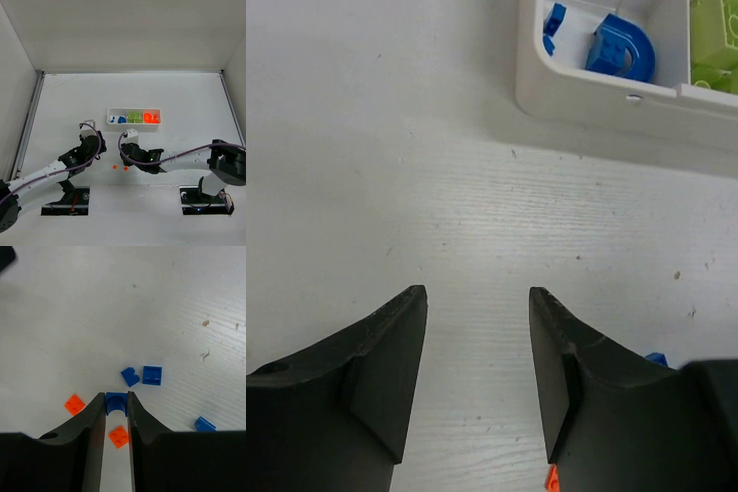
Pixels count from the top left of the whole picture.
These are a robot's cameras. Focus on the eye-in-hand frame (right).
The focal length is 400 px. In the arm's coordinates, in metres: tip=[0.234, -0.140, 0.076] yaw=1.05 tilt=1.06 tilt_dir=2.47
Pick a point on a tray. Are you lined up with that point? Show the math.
Tray: at (600, 106)
Spot straight below the gripper: (454, 300)
Offset right in the picture ≈ 0.073 m
Offset up in the picture ≈ 0.103 m
Picture right, in the arm's axes = (cos(yaw), sin(yaw)) = (cos(1.05), sin(1.05)) = (0.498, 0.867)
Picture up, in the arm's axes = (-sin(yaw), cos(yaw)) = (-0.867, 0.498)
Move = offset right * picture right + offset up * picture up = 0.073 * (0.498, 0.867) + 0.103 * (-0.867, 0.498) = (-0.053, 0.115) m
Goal = tip + move = (0.234, -0.140) + (-0.053, 0.115) = (0.181, -0.025) m
Length of the move = sqrt((-0.053)^2 + 0.115^2) = 0.127 m
Lined up (within 0.02 m)? 0.127 >= 0.02, so no
